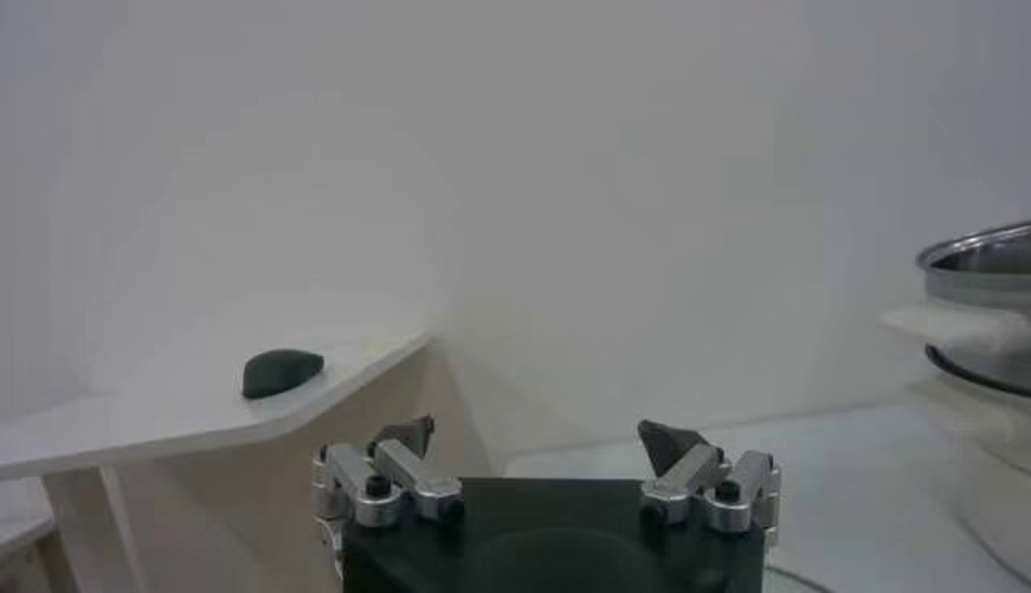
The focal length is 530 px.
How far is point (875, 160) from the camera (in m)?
0.611
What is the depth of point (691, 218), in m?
0.659
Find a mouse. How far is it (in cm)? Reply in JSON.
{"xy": [277, 371], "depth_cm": 55.8}
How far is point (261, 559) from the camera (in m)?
0.906
